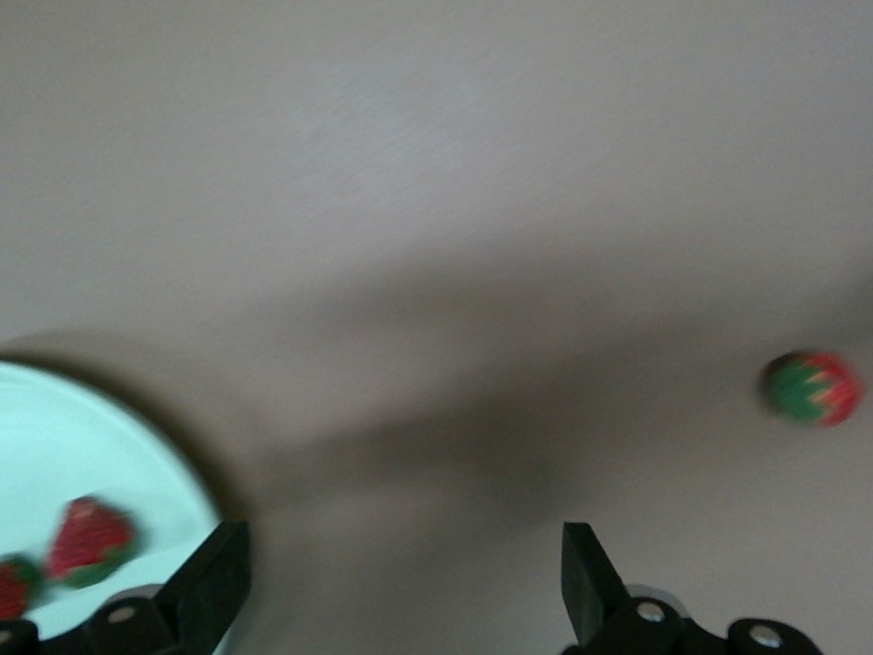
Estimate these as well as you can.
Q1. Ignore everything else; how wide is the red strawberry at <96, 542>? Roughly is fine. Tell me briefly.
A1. Something like 3 cm.

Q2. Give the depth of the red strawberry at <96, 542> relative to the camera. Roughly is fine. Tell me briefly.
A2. I'd say 23 cm.

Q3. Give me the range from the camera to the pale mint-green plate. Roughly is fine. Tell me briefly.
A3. About 24 cm.

